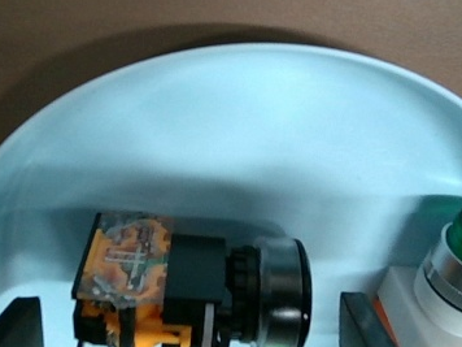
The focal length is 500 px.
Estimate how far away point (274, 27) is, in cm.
13.7
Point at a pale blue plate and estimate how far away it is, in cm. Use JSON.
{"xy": [339, 151], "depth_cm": 15.4}
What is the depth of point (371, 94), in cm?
14.2
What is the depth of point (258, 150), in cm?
15.4
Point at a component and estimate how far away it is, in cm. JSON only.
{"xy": [153, 285], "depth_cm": 14.2}
